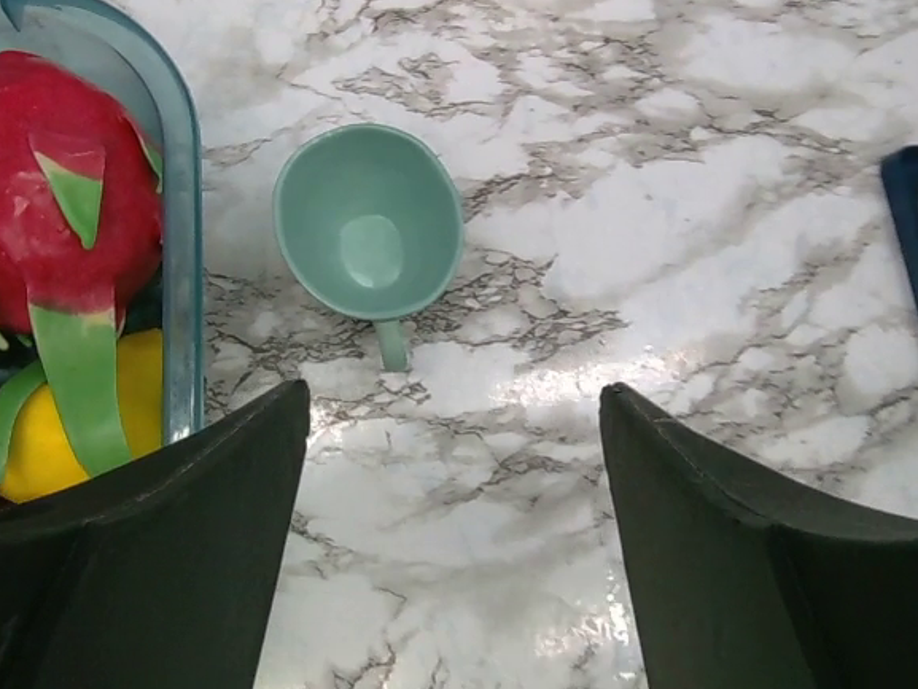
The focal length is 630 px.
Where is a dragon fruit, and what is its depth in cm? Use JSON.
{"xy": [54, 171], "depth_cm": 23.5}
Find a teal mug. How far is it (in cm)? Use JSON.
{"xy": [368, 223], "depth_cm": 34.4}
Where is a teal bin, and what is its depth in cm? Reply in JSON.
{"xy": [182, 249], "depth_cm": 25.0}
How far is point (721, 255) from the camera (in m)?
0.38
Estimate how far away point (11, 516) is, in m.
0.07
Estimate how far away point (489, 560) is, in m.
0.33
